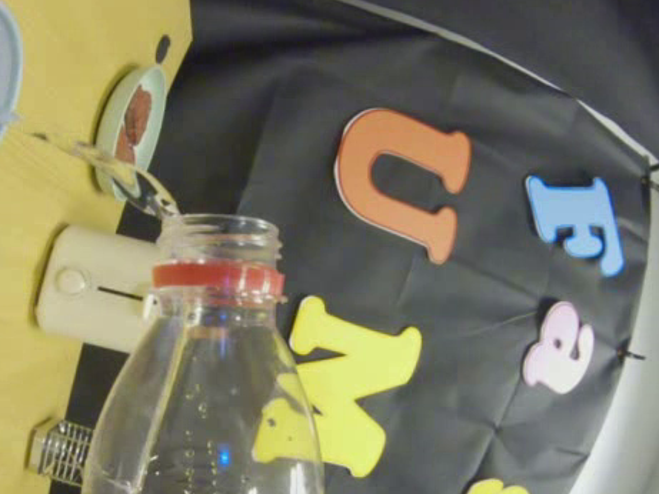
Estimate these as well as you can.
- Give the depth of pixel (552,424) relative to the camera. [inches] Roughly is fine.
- 42 in
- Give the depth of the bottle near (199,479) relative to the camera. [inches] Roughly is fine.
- 3 in
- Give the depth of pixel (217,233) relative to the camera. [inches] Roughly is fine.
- 4 in
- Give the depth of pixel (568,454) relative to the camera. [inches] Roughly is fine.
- 43 in
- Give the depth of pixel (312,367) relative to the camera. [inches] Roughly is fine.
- 34 in
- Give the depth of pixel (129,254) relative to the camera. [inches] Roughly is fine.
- 18 in
